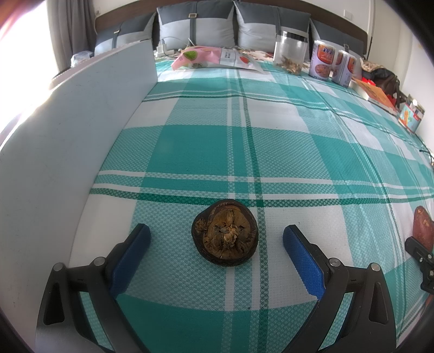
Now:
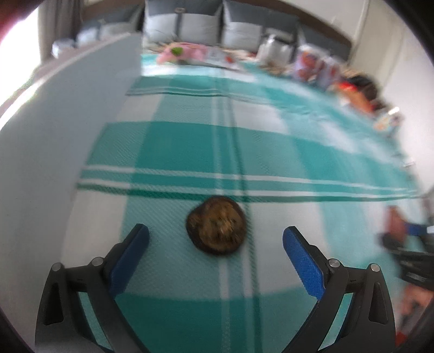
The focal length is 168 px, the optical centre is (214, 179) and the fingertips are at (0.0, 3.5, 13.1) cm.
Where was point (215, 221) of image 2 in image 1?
[219, 226]
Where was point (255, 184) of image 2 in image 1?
[271, 187]
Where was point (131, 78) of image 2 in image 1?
[146, 85]
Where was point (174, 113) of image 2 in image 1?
[188, 116]
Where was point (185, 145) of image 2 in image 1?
[198, 147]
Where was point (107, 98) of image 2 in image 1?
[121, 105]
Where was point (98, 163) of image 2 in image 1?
[111, 168]
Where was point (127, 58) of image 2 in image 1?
[139, 65]
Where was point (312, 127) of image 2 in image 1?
[332, 124]
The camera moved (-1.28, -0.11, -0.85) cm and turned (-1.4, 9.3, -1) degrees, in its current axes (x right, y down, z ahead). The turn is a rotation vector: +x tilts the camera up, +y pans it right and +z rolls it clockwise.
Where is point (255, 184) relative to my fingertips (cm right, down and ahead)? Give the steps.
Same point in image 1: (271, 187)
Lens distortion: small
Corrected for the turn = (271, 187) rotated by (1.4, -9.3, 1) degrees = (242, 183)
Disparity in x = 242 - 255 = -13 px
Pixels from centre = 242 - 214 = 28 px
Depth = (focal length * move right - pixels from centre * move ahead) / disparity = (168 * (-1.28) - 28 * (-0.85)) / (-13) = (-215.04 - (-23.8)) / (-13) = -191.24 / (-13) = 14.7 cm
Right of the camera = (x - centre x) * depth / focal length = (255 - 214) * 14.7 / 168 = 3.6 cm
Down from the camera = (y - centre y) * depth / focal length = (184 - 179) * 14.7 / 168 = 0.4 cm
Offset = (right, down, depth) - fingertips = (3.6, 0.4, 14.7) - (0.0, 3.5, 13.1) = (3.6, -3.1, 1.6) cm
Between the fingers? no
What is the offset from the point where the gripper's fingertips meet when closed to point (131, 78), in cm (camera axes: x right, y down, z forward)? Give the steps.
Same point in image 1: (146, 85)
Lens distortion: too large to triangulate
Depth by eye: about 22.2 cm
Right of the camera: about -14.1 cm
Down from the camera: about -17.1 cm
Offset = (right, down, depth) - fingertips = (-14.1, -17.1, 22.2) - (0.0, 3.5, 13.1) = (-14.1, -20.6, 9.1) cm
Between the fingers? no
